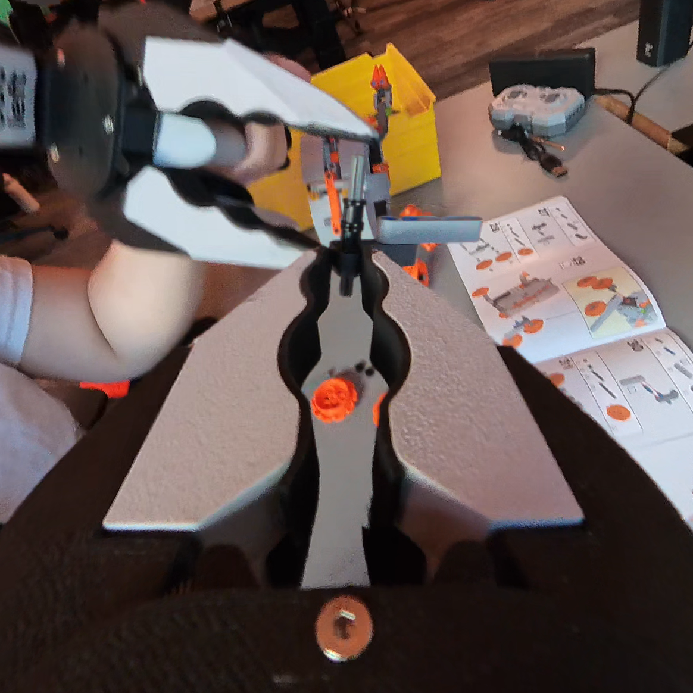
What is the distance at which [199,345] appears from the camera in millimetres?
97

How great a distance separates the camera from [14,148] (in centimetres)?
20.4

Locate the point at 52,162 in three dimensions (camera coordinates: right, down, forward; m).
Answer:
(-0.136, -0.087, 0.214)

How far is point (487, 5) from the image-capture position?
2633 millimetres

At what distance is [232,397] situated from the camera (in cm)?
8.5

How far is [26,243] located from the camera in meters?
2.641

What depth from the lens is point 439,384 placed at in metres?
0.087

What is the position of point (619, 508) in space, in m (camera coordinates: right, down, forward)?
(0.037, 0.021, 0.068)

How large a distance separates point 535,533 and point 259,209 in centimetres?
19.4

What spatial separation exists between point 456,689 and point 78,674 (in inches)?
1.45

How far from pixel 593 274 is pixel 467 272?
10.9cm

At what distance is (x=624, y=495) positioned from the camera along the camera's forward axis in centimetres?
7.0

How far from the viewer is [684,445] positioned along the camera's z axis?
0.305 meters

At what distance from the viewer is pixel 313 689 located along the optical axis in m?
0.050

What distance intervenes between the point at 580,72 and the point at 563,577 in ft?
2.105

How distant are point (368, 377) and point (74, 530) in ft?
1.181

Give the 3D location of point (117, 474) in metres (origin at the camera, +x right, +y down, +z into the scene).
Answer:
(-0.034, 0.018, 0.074)
